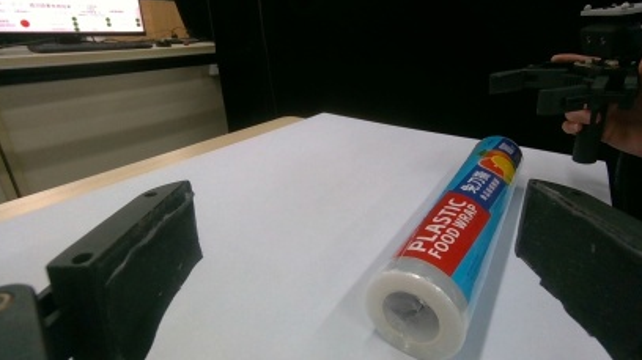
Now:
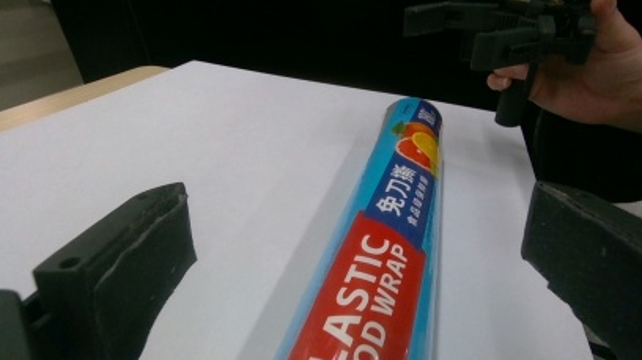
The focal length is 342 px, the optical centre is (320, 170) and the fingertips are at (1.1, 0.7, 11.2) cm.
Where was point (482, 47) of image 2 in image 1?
[544, 99]
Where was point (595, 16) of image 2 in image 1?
[640, 76]
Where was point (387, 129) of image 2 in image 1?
[473, 154]
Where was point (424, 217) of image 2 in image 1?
[491, 201]
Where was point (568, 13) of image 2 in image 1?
[624, 73]
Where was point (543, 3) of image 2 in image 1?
[601, 68]
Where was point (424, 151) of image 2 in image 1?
[499, 166]
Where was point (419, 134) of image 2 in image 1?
[497, 157]
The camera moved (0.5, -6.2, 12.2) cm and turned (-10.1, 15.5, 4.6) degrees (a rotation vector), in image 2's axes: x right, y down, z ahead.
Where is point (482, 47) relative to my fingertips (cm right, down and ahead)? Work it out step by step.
In image 1: (544, 99)
Lens distortion: small
With the camera's turn undone = (544, 99) rotated by (10.1, -15.5, -4.6) degrees = (429, 33)
Disparity in x = 429 - 482 = -53 px
Pixels from centre = 429 - 320 = 109 px
Depth = (focal length · move right - pixels from centre · move ahead) / disparity = (342 · 0.5 - 109 · 12.2) / (-53) = (171 - 1329.8) / (-53) = -1158.8 / (-53) = 21.9 cm
Right of the camera = (x - centre x) · depth / focal length = (482 - 320) · 21.9 / 342 = 10.4 cm
Down from the camera = (y - centre y) · depth / focal length = (47 - 170) · 21.9 / 342 = -7.9 cm
Offset = (right, down, depth) - fingertips = (10.4, -7.9, 21.9) - (1.1, 0.7, 11.2) = (9.3, -8.6, 10.7) cm
Would closing now pinch that exact spot? no
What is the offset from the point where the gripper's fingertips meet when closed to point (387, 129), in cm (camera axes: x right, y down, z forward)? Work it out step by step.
In image 1: (473, 154)
Lens distortion: small
With the camera's turn undone = (473, 154) rotated by (10.1, -15.5, -4.6) degrees = (370, 88)
Disparity in y = 88 - 129 = -41 px
Pixels from centre = 88 - 170 = -82 px
Depth = (focal length · move down - pixels from centre · move ahead) / disparity = (342 · (-6.2) - (-82) · 12.2) / (-41) = (-2120.4 - (-1000.4)) / (-41) = -1120 / (-41) = 27.3 cm
Right of the camera = (x - centre x) · depth / focal length = (387 - 320) · 27.3 / 342 = 5.3 cm
Down from the camera = (y - centre y) · depth / focal length = (129 - 170) · 27.3 / 342 = -3.3 cm
Offset = (right, down, depth) - fingertips = (5.3, -3.3, 27.3) - (1.1, 0.7, 11.2) = (4.2, -4.0, 16.1) cm
Would closing now pinch that exact spot? no
